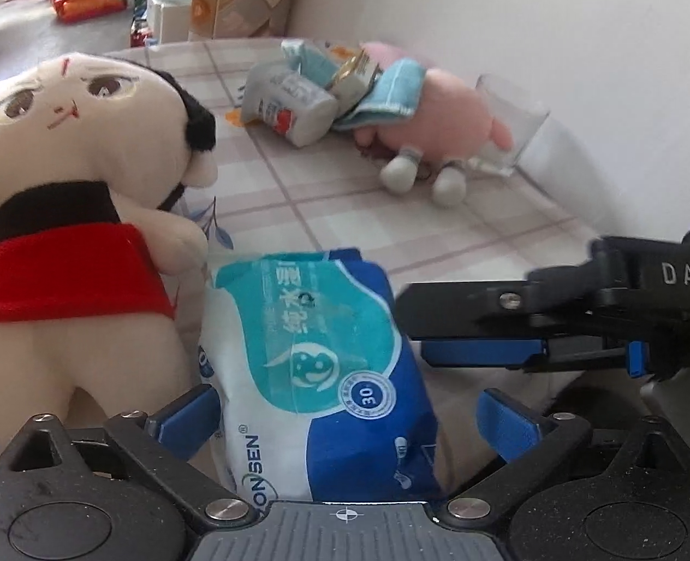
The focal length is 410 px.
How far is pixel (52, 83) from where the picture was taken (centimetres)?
13.9 centimetres.
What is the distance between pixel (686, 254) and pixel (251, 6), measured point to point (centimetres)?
78.4 centimetres.
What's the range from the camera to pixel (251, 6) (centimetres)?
62.6 centimetres.
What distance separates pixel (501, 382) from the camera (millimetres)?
207 millimetres.
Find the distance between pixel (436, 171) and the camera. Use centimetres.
33.0 centimetres.
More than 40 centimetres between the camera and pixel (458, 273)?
No.
